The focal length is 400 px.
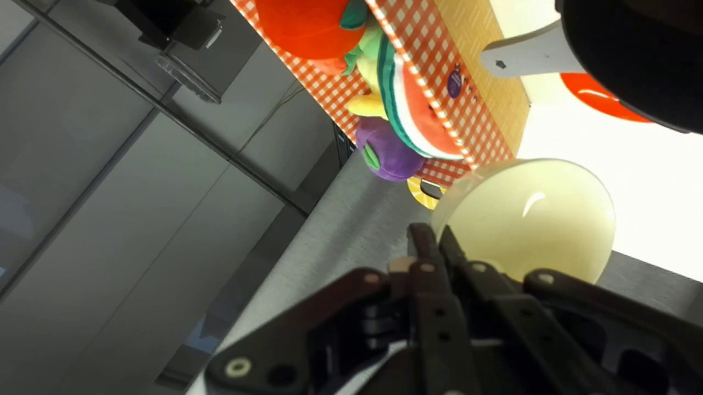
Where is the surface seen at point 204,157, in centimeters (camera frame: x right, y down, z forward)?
(-90.0, -24.7, 243.7)

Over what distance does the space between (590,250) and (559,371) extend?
0.121 m

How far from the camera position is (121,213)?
2268 millimetres

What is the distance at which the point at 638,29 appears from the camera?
0.198 metres

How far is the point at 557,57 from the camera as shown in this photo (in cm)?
21.7

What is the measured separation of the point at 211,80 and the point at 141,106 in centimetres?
55.4

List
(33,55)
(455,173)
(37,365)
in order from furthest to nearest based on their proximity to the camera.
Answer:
(37,365) > (33,55) > (455,173)

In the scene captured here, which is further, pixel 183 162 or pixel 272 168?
pixel 272 168

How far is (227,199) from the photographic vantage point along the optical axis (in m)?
2.607

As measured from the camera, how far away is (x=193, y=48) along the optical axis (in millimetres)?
1703

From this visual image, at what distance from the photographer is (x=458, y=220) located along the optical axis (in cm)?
17.5

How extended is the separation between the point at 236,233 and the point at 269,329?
2740 millimetres

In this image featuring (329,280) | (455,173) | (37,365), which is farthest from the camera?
(37,365)

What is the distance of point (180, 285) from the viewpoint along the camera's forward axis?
102.29 inches

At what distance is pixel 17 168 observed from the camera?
1.991 meters

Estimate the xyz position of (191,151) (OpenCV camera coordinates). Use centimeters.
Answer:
(-95.3, -27.8, 238.8)

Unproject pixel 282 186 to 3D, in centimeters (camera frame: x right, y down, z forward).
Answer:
(-49.6, -7.9, 281.4)

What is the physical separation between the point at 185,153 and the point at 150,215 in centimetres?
41.5

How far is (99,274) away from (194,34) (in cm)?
148.8

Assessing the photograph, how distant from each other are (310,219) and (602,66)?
1.525 m

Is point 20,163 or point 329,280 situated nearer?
point 329,280

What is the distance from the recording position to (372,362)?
4.77 inches

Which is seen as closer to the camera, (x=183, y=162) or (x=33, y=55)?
(x=33, y=55)
